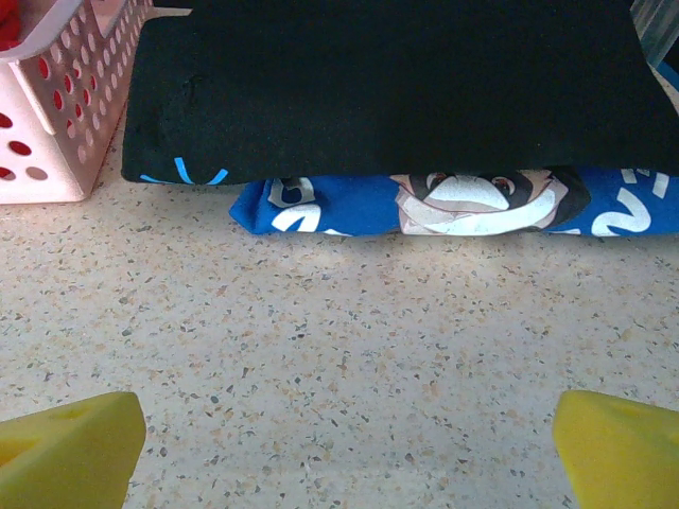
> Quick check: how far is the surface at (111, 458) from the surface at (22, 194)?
0.192 metres
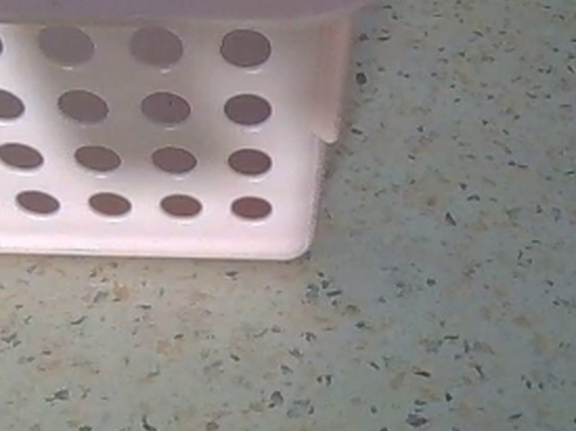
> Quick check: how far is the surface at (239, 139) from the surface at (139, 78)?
0.023 metres
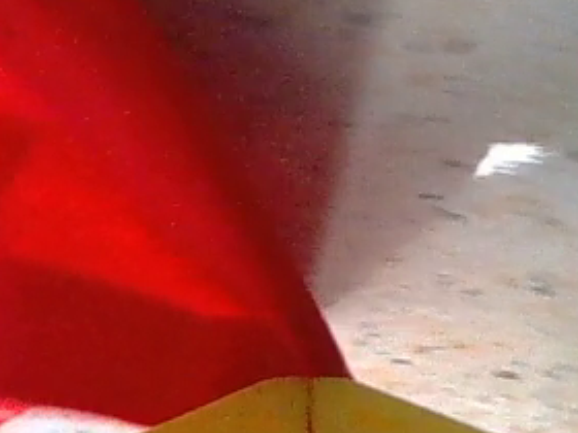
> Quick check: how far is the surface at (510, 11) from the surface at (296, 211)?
0.047 metres
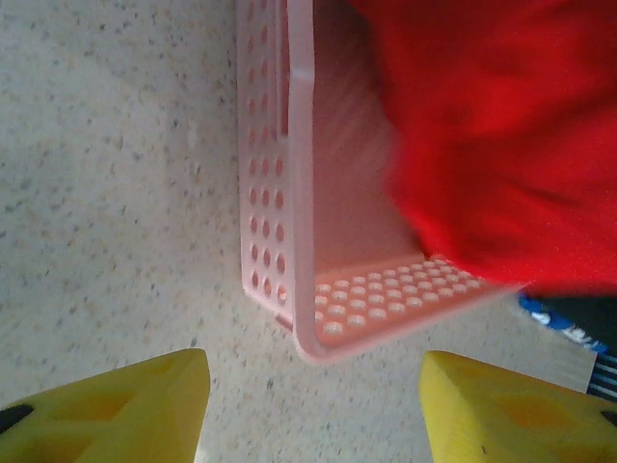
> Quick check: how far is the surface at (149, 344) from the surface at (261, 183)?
0.104 metres
